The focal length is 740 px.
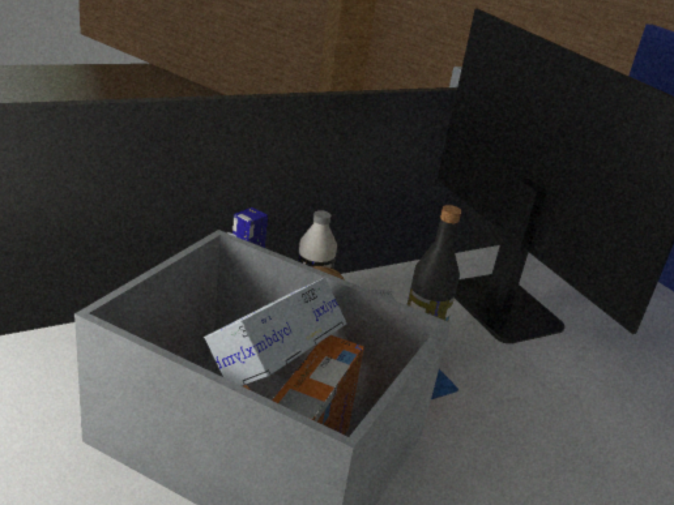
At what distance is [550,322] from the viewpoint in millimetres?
1467

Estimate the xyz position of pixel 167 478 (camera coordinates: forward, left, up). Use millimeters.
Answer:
(990, 225, -301)

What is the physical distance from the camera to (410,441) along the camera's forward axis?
108.4 cm

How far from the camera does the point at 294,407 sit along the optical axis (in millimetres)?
930

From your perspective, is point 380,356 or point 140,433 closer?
point 140,433

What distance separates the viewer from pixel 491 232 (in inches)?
82.05

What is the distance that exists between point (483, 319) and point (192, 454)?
702mm

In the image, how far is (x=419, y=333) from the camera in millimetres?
1058

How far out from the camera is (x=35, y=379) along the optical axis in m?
1.153

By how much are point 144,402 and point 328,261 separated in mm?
495

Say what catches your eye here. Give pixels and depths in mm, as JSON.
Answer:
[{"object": "monitor", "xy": [568, 175], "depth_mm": 1301}, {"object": "box", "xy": [276, 333], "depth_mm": 936}]

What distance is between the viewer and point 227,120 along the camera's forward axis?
150.5cm

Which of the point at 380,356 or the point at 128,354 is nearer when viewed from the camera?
the point at 128,354

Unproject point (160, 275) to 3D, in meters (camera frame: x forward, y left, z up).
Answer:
(1.063, 0.251, -0.034)

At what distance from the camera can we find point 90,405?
1.008 metres

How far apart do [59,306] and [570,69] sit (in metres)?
1.082

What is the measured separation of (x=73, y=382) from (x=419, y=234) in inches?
40.70
